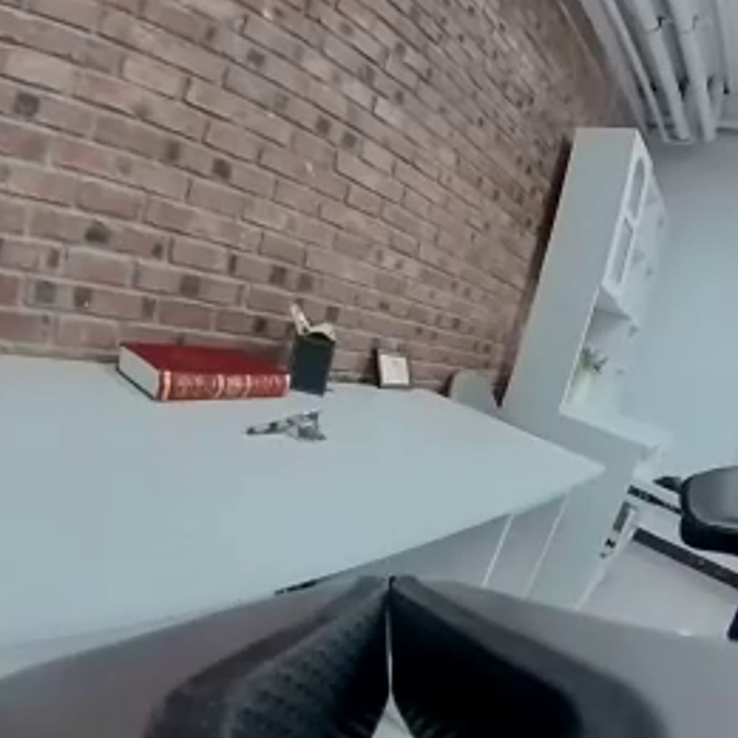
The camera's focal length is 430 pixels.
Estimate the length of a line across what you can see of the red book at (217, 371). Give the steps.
Real span ~ 28.7 cm
Opposite edges: (120, 371), (285, 371)
Span in the image = 285 - 120 = 165 px
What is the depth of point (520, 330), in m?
1.752
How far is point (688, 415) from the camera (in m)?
2.173
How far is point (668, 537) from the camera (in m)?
2.402
